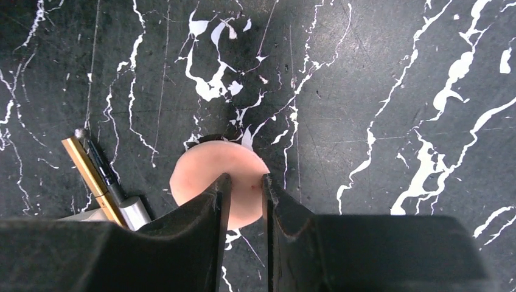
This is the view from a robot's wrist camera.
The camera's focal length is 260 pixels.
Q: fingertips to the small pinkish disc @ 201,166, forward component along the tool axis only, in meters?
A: About 0.005 meters.
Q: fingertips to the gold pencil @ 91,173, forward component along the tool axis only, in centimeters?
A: About 1.0 centimeters.
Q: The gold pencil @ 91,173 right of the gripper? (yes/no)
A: No.
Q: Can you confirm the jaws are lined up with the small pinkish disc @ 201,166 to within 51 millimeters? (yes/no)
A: Yes.
